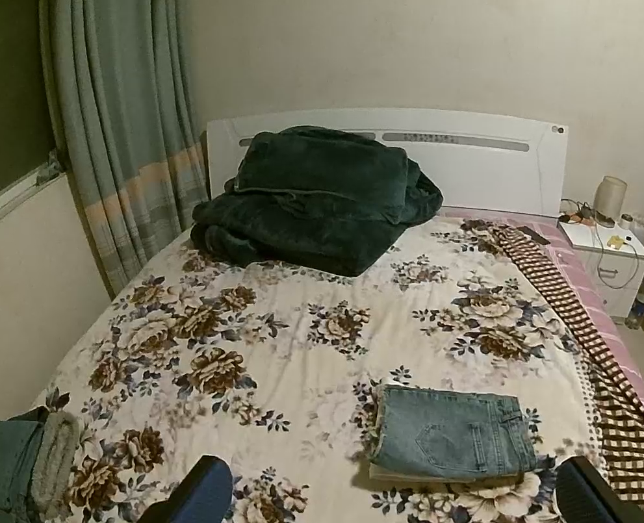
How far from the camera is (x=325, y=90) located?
1.975 meters

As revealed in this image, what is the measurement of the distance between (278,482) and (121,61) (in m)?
1.862

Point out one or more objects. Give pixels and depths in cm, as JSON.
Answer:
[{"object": "floral bedspread", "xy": [292, 369], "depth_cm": 107.1}, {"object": "dark green blanket", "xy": [310, 201], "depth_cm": 159.5}]

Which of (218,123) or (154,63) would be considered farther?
(218,123)

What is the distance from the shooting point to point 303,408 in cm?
94.7

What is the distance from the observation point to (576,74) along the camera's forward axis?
5.074 ft

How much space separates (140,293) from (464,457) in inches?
53.06

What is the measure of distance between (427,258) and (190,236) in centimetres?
109.0

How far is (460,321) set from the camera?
117.0 cm

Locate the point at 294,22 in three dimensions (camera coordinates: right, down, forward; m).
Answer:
(-0.191, -1.276, 1.828)

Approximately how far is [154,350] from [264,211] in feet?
2.252

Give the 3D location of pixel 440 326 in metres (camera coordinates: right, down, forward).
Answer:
(0.363, 0.195, 1.160)

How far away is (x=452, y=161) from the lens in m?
1.898

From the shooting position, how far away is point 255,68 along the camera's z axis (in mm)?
2004

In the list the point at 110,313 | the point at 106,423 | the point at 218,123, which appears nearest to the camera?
the point at 106,423

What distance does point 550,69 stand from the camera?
158.1cm

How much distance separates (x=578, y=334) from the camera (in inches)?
40.89

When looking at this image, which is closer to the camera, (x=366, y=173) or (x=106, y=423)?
(x=106, y=423)
